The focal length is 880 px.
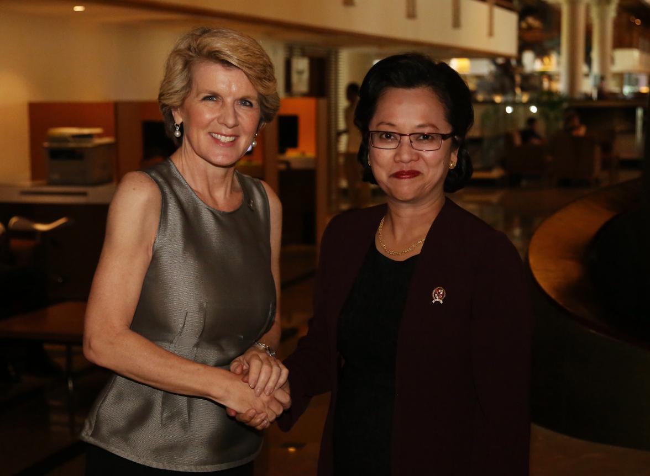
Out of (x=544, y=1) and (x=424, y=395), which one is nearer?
(x=424, y=395)

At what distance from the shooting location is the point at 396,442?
1.81 metres

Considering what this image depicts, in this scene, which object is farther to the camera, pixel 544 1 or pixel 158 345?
pixel 544 1

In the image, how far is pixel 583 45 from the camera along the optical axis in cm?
2595

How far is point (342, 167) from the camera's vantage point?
1730 cm

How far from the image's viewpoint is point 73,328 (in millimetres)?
4855

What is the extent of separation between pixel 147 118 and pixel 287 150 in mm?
2948

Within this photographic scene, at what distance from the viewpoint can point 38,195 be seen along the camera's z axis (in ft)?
25.5

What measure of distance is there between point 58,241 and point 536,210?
804 centimetres

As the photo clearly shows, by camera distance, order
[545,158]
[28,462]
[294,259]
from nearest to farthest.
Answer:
[28,462] < [294,259] < [545,158]

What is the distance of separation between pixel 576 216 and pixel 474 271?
3703 mm

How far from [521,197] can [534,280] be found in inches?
441

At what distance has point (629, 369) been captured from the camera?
4.20 m

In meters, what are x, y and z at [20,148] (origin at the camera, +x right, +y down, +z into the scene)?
(-3.09, -0.90, 8.93)

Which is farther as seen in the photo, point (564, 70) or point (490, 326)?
point (564, 70)

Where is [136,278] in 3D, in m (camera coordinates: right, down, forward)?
(-0.37, 0.08, 1.72)

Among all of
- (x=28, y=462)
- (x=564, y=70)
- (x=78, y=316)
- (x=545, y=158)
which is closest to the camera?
(x=28, y=462)

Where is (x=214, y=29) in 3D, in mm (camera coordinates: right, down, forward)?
(-231, -435, 1837)

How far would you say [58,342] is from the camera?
4.77 m

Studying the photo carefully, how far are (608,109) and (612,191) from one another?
57.8ft

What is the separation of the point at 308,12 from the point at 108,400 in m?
8.77

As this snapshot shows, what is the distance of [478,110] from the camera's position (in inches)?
757

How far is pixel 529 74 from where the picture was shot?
97.8 feet
